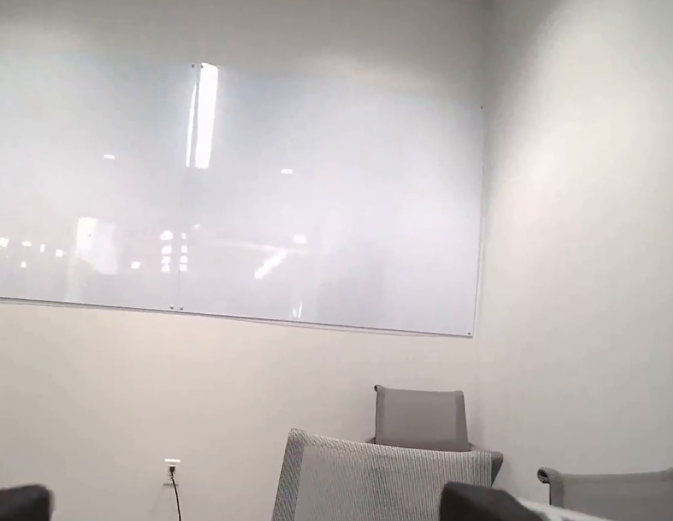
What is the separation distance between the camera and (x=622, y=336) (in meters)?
2.060

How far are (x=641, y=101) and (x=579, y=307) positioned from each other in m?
0.763

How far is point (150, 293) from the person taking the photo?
2702 mm

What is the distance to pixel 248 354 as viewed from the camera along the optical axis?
2771 mm

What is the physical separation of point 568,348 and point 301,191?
4.648 feet

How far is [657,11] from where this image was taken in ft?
6.684

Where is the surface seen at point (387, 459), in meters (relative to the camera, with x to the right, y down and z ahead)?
(0.121, 0.425, 1.248)

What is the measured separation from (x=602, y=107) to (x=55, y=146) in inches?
93.41

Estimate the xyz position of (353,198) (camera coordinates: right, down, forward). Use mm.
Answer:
(99, -320, 3016)

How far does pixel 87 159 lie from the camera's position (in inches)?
107.30

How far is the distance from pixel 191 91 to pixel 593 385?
2223 millimetres

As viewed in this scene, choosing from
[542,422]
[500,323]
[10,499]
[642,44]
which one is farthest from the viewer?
[500,323]

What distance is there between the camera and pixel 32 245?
2.600 meters

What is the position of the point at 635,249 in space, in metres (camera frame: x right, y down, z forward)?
(1.020, -0.049, 2.048)

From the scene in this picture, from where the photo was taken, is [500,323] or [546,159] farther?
[500,323]

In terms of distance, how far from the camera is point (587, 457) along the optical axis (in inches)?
83.57

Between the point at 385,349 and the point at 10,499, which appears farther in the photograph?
the point at 385,349

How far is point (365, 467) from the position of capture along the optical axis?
4.094 feet

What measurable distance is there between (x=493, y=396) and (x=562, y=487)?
1604 mm

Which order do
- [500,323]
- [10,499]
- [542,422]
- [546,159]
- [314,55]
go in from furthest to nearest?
[314,55] > [500,323] > [546,159] > [542,422] > [10,499]

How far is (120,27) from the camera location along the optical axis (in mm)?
2867

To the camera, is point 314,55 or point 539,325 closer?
point 539,325

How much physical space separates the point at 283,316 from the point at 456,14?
6.226 feet
